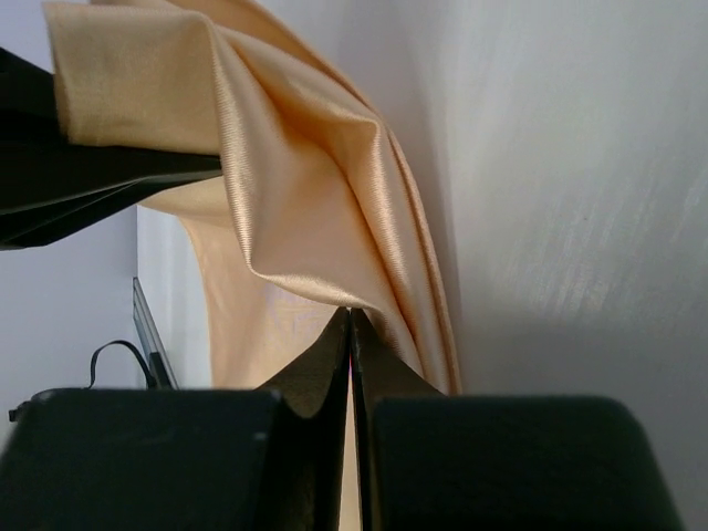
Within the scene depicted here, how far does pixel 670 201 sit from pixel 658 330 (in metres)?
0.02

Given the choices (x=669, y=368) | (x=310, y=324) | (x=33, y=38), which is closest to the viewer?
(x=669, y=368)

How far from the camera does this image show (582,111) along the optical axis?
0.288 feet

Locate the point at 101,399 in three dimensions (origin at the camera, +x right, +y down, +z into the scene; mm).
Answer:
(-20, 11, 34)

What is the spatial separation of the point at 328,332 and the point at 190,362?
32.5 centimetres

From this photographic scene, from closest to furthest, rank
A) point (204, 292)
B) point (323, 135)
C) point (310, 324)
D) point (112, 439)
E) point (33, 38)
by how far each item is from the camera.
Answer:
point (112, 439), point (323, 135), point (310, 324), point (204, 292), point (33, 38)

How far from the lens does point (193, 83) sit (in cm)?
11.4

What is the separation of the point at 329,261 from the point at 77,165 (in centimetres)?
7.3

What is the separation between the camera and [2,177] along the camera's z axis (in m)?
0.10

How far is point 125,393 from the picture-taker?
0.113ft

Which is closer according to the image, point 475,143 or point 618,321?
point 618,321

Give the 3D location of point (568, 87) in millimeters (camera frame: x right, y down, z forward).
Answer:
(44, -37, 90)

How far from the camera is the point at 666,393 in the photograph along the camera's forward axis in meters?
0.08

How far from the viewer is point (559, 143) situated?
9.2cm

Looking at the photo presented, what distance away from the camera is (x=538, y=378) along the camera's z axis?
0.10 m

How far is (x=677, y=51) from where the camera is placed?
74mm

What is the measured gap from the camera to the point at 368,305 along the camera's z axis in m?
0.12

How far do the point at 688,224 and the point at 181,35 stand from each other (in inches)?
4.53

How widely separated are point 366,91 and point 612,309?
10.5 centimetres

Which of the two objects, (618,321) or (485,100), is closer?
(618,321)

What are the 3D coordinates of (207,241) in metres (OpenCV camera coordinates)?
(-0.102, -0.016, 0.299)

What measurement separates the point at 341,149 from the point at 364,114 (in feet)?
0.04

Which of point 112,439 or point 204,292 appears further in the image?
point 204,292
